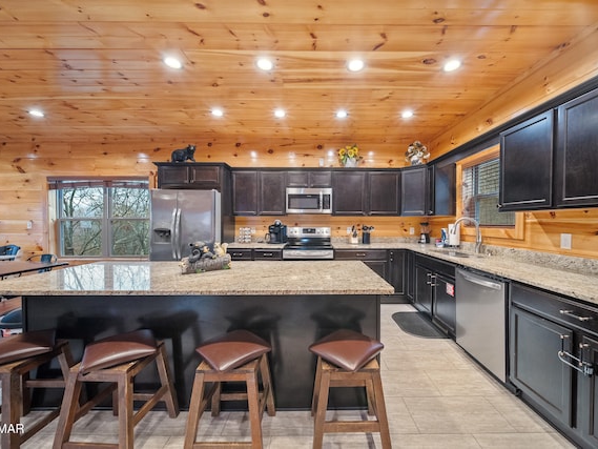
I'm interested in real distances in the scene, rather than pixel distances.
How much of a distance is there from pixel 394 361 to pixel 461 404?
652 millimetres

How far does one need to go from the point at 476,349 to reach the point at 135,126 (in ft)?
16.8

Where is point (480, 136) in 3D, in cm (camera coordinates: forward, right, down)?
(262, 192, -93)

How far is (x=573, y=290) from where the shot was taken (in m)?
1.36

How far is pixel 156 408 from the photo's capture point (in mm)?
1835

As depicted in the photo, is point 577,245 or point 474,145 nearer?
point 577,245

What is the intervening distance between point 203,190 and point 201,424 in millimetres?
2829

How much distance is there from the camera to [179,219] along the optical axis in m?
3.74

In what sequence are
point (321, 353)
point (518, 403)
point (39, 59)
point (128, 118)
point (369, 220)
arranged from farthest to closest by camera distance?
point (369, 220) > point (128, 118) > point (39, 59) > point (518, 403) > point (321, 353)

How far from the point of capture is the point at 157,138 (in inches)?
180

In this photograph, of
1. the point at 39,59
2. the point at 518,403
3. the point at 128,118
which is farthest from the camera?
the point at 128,118

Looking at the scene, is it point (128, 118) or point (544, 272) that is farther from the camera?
point (128, 118)

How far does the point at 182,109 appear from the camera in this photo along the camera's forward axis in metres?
3.39

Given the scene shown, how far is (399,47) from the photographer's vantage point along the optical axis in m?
2.06

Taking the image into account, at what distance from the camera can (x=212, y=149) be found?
15.2 feet

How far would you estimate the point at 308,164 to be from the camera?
460cm

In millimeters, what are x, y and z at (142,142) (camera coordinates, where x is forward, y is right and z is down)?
(4643, -2679, -1411)

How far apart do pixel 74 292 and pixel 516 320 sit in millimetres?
2815

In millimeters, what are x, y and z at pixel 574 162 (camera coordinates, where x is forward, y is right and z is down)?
(1609, 1814, -408)

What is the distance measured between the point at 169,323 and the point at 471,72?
10.9 feet

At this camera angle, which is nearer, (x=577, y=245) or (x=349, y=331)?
(x=349, y=331)

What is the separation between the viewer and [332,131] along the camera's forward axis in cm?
411

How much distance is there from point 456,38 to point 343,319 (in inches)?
88.9
